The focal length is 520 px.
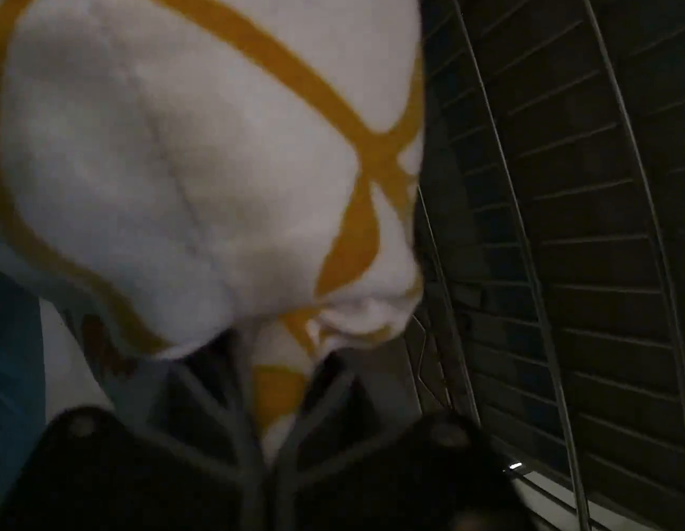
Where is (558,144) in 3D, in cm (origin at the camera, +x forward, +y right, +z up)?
(21.0, 8.9, 4.8)

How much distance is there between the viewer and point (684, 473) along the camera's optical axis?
0.196 metres

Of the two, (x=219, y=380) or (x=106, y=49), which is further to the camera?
(x=219, y=380)

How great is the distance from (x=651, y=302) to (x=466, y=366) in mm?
167

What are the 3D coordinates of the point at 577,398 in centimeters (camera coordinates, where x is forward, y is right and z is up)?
(25.0, 10.9, -6.2)

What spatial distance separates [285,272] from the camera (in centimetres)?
8.1

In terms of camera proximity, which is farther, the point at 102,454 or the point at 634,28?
the point at 634,28

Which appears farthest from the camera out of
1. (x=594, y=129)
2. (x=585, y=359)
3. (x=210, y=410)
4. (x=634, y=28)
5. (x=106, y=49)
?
(x=585, y=359)

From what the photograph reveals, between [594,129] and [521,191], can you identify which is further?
[521,191]

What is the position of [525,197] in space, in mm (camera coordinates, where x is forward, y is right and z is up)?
(243, 85, 30)

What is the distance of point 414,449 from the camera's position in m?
0.073

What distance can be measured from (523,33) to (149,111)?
195 mm

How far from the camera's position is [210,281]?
79 millimetres

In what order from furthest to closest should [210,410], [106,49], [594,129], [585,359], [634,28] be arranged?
1. [585,359]
2. [594,129]
3. [634,28]
4. [210,410]
5. [106,49]

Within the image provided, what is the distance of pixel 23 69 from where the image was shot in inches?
2.18

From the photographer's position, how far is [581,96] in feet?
0.632

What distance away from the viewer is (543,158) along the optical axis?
224 millimetres

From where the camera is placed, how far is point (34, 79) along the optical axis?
56 mm

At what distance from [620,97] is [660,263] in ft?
0.190

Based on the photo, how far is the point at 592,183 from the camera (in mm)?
201

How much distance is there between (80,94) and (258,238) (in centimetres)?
3.3

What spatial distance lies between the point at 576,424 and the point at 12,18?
0.902 feet
